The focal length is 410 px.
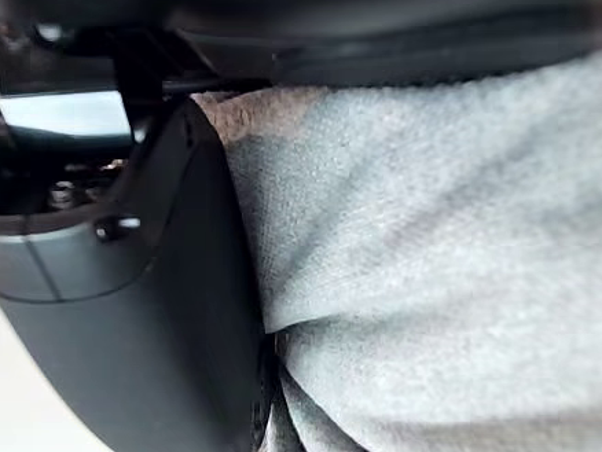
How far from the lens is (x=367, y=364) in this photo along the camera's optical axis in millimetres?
71

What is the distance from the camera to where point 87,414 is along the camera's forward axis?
0.236ft

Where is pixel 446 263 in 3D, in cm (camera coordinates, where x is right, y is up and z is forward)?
(2.1, -0.5, 6.1)

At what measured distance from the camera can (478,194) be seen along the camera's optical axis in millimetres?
59

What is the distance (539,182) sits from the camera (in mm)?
56

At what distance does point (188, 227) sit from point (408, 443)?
0.051 metres

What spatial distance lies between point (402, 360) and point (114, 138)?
5.6 cm

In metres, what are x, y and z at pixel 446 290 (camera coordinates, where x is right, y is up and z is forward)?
(0.022, -0.010, 0.062)

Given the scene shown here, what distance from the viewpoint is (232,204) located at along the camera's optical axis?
3.00 inches

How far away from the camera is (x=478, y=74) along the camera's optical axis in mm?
58

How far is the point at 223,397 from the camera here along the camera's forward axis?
0.075 m

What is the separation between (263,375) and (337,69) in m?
0.064

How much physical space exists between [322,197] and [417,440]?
0.145 ft

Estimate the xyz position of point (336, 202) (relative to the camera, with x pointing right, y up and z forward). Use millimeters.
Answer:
(6, 4, 71)

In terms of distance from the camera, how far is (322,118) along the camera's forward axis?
7.0 cm

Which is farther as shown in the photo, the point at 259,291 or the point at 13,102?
the point at 259,291

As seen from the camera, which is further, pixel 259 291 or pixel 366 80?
pixel 259 291

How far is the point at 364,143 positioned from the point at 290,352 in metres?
0.047

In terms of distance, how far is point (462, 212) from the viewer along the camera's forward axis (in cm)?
6.0

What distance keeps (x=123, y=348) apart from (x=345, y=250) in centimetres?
3.8
